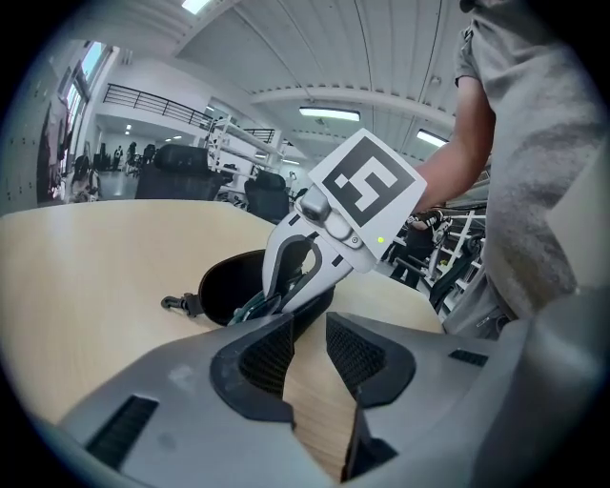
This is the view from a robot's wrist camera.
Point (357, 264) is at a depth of 130 millimeters.
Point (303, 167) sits 4862 millimeters from the camera.
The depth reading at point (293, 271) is 186 millimeters.
